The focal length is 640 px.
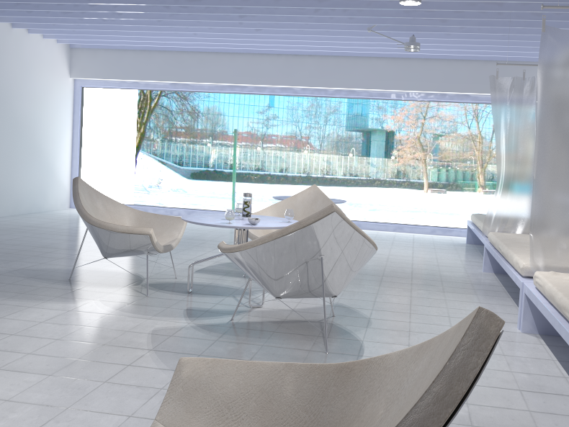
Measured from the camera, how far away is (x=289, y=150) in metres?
11.0

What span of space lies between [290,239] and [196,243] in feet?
12.6

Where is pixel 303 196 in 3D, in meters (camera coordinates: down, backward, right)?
(-0.15, -5.62, 0.17)

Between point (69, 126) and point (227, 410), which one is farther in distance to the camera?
point (69, 126)

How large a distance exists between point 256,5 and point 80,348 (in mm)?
4195

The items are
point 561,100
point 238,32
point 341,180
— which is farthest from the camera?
point 341,180

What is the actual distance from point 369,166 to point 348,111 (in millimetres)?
1005

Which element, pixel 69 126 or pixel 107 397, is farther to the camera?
pixel 69 126

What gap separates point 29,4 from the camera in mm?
7159

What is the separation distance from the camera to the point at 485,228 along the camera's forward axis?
6.06 m

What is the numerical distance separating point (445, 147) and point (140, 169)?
5.39m

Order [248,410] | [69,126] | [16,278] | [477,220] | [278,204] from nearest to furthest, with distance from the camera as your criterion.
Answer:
[248,410] → [16,278] → [278,204] → [477,220] → [69,126]

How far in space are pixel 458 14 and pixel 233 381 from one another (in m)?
5.56

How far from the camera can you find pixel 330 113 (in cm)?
1081

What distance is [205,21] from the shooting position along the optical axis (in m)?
7.48

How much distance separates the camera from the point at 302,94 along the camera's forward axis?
925 centimetres

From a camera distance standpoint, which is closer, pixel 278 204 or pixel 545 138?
pixel 545 138

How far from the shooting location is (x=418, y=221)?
34.9ft

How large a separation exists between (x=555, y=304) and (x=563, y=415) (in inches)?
26.4

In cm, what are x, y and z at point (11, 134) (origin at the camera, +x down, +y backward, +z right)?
(-105, -854, -360)

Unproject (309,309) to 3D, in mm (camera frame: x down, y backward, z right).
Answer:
(626, -4192, 164)

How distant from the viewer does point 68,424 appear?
2309 millimetres

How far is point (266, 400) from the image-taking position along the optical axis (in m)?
1.51
